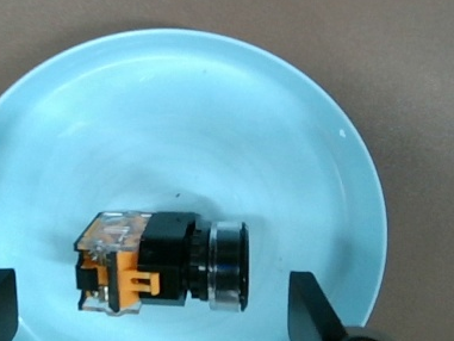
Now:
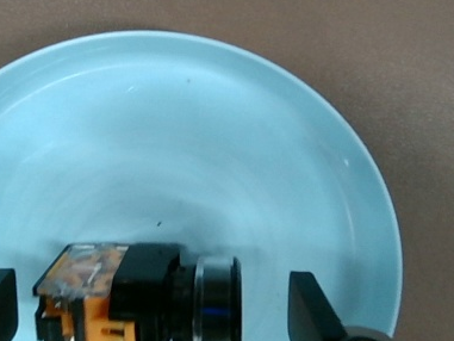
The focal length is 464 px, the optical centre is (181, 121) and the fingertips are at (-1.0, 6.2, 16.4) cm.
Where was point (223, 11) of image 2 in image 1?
[234, 12]
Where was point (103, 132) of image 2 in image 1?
[131, 115]
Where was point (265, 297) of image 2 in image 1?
[269, 261]
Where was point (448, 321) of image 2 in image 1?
[429, 283]
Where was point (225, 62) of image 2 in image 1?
[236, 56]
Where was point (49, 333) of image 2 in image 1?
[87, 282]
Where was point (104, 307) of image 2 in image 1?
[133, 260]
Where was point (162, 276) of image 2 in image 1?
[181, 236]
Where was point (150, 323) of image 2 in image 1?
[172, 275]
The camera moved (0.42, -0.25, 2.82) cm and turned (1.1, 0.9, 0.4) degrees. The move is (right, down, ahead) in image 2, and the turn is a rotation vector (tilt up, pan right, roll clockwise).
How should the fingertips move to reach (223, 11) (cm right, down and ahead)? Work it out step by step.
Match in image 1: (234, 12)
Lens distortion: small
Without the rotation = (234, 12) rotated by (-1.1, -0.9, -0.4) degrees = (226, 21)
Shift in y = 21 - 11 = 10 px
Pixels from centre = 21 - 121 = -100 px
Depth = (focal length · move down - pixels from centre · move ahead) / shift = (464 · (-0.25) - (-100) · 2.82) / 10 = (-116 - (-282)) / 10 = 166 / 10 = 16.6 cm
Right of the camera = (x - centre x) · depth / focal length = (223 - 181) · 16.6 / 464 = 1.5 cm
Down from the camera = (y - centre y) · depth / focal length = (11 - 121) · 16.6 / 464 = -3.9 cm
From the fingertips = (right, down, depth) - fingertips = (1.5, -3.9, 16.6) - (-1.0, 6.2, 16.4) = (2.5, -10.1, 0.2) cm
Is that point where the fingertips would close? no
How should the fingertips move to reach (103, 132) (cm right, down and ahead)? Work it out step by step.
Match in image 1: (131, 115)
Lens distortion: small
Without the rotation = (131, 115) rotated by (-1.1, -0.9, -0.4) degrees = (124, 124)
Shift in x = 124 - 103 = 21 px
Pixels from centre = 124 - 181 = -57 px
Depth = (focal length · move right - pixels from centre · move ahead) / shift = (464 · 0.42 - (-57) · 2.82) / 21 = (194.88 - (-160.74)) / 21 = 355.62 / 21 = 16.9 cm
Right of the camera = (x - centre x) · depth / focal length = (103 - 181) · 16.9 / 464 = -2.8 cm
Down from the camera = (y - centre y) · depth / focal length = (132 - 121) · 16.9 / 464 = 0.4 cm
From the fingertips = (right, down, depth) - fingertips = (-2.8, 0.4, 16.9) - (-1.0, 6.2, 16.4) = (-1.8, -5.8, 0.5) cm
Is that point where the fingertips would close? no
